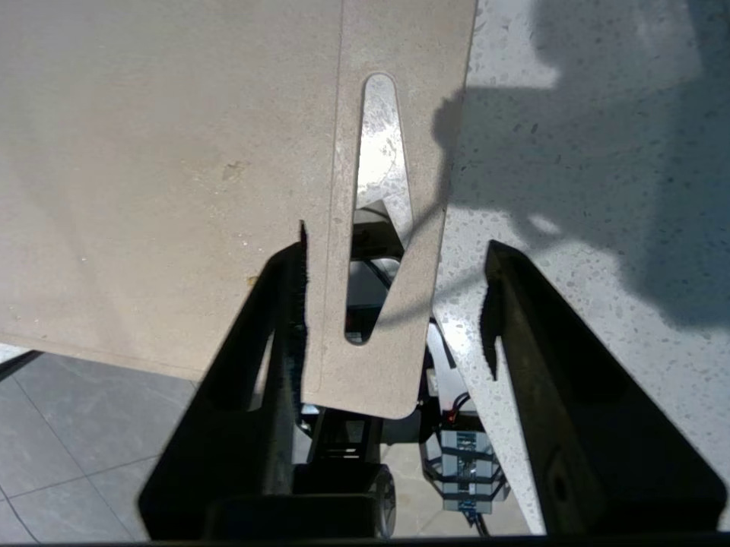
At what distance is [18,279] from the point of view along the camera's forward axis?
32.0 cm

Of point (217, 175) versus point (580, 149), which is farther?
point (217, 175)

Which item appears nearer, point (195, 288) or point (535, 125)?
point (535, 125)

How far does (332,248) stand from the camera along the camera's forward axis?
0.900 feet

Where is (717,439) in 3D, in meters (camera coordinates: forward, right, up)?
(0.279, 0.201, -0.095)

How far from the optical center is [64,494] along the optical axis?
178.1 centimetres

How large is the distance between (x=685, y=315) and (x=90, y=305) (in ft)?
1.18

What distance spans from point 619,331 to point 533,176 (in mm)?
99

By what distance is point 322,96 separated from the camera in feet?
0.81

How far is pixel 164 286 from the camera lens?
0.30m

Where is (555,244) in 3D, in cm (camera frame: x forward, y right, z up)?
(25.7, 10.0, 1.5)

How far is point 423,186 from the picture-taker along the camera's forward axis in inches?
9.98

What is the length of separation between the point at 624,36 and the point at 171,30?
217mm

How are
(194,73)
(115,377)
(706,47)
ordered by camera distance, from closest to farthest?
(706,47)
(194,73)
(115,377)

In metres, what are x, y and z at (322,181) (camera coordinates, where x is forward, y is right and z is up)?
(0.262, -0.023, 0.049)

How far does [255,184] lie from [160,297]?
0.10 metres

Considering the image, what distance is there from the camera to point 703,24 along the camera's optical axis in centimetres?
21.1

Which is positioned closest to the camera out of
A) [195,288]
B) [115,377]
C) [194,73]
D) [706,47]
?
[706,47]

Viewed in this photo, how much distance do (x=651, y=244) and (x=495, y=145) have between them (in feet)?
0.31

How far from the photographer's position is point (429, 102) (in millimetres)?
239

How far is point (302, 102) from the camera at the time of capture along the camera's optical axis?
249mm

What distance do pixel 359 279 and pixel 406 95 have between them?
104 millimetres

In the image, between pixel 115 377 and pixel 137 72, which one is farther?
pixel 115 377
